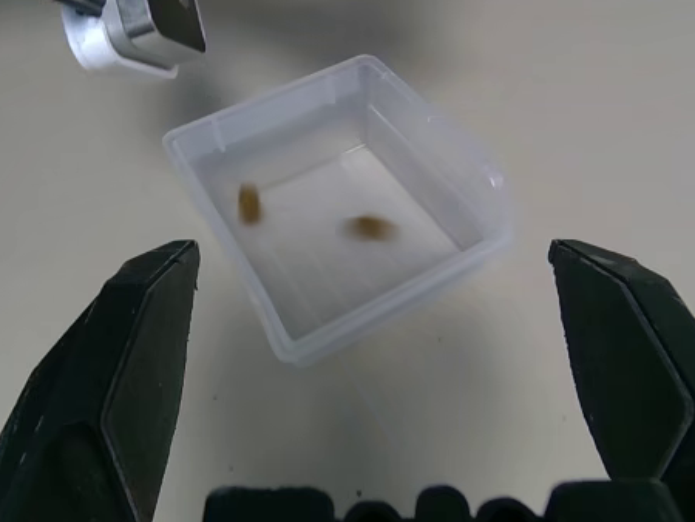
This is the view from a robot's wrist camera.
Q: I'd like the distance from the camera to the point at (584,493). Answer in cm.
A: approximately 6.2 centimeters
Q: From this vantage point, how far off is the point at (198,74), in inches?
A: approximately 12.2 inches
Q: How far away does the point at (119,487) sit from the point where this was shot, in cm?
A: approximately 8.3 centimeters
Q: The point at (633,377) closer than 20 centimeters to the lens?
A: yes
